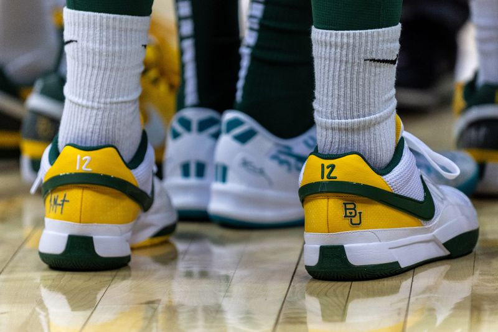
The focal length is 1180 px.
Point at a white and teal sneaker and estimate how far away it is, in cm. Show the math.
Position in the image: (256, 175)
Edges: (256, 123), (256, 226)
Span in pixels = 226 - 123 = 103 px
Real span ~ 11.7 cm
Depth = focal length * real span / span in pixels = 1180 * 11.7 / 103 = 134.0 cm
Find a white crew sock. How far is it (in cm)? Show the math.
Position in the image: (103, 80)
Edges: (102, 144), (104, 14)
Span in pixels = sqrt((104 - 102)**2 + (144 - 14)**2) = 130 px
Real span ~ 12.5 cm
Depth = focal length * real span / span in pixels = 1180 * 12.5 / 130 = 113.5 cm
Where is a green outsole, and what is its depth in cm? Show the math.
Position in the image: (352, 272)
Edges: (308, 272), (475, 246)
Span in pixels = sqrt((475 - 308)**2 + (272 - 246)**2) = 169 px
Real span ~ 15.7 cm
Depth = focal length * real span / span in pixels = 1180 * 15.7 / 169 = 109.6 cm
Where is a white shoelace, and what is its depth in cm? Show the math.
Position in the image: (432, 156)
Edges: (403, 133), (457, 175)
Span in pixels = sqrt((457 - 403)**2 + (175 - 133)**2) = 68 px
Real span ~ 6.9 cm
Depth = focal length * real span / span in pixels = 1180 * 6.9 / 68 = 119.7 cm
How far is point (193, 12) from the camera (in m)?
1.38
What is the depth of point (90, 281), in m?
1.12
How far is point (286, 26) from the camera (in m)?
1.32
